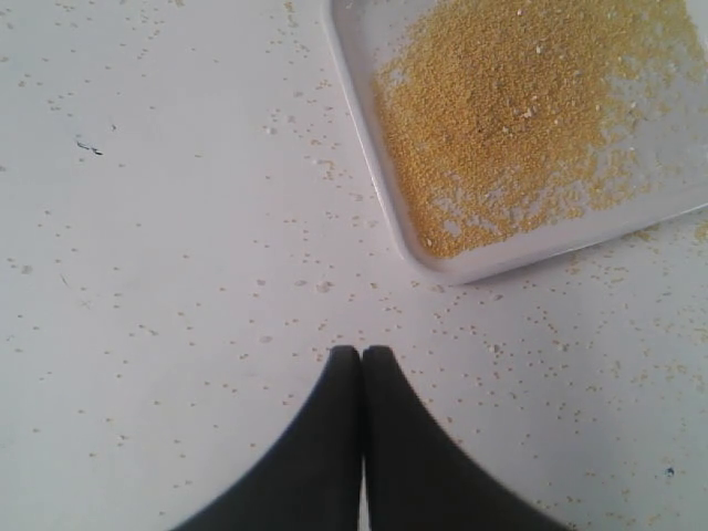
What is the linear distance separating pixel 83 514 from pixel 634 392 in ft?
0.963

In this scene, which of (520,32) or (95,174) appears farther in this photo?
(520,32)

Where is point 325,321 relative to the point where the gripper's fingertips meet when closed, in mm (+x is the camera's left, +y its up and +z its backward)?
(16, -11, -171)

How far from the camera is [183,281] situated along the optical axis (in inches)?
11.12

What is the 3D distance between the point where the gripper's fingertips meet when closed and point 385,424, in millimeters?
36

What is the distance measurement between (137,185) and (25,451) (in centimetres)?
13.7

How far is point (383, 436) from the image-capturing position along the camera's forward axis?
3.20 inches

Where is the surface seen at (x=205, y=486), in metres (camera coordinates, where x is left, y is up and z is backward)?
(0.071, -0.118, -0.266)

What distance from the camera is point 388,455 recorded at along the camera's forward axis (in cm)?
7.6

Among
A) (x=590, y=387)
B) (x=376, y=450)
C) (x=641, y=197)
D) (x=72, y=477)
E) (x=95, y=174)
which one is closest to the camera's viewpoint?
(x=376, y=450)

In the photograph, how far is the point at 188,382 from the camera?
0.898ft

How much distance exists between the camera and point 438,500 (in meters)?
0.065

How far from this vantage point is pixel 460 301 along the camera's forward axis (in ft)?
1.003

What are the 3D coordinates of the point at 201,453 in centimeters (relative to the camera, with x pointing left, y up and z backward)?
(7.4, -10.4, -26.8)

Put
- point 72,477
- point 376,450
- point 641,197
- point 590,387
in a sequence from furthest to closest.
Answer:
point 641,197
point 590,387
point 72,477
point 376,450

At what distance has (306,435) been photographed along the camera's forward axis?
0.266ft

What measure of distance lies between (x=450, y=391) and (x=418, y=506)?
0.794ft

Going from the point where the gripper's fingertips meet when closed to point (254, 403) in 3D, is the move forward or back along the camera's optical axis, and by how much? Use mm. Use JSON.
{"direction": "forward", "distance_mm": 158}

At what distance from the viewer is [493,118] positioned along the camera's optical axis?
1.056ft

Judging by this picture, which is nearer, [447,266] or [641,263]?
[447,266]

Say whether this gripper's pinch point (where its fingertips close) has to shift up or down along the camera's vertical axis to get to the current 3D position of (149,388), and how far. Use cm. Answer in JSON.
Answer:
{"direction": "down", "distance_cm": 4.1}

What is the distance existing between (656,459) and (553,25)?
0.261 meters

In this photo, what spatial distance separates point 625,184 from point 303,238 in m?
0.198

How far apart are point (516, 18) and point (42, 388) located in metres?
0.331

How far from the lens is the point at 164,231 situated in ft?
0.937

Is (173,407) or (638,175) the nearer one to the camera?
(173,407)

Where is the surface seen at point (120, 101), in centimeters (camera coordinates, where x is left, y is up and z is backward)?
(12.5, 7.5, -29.5)
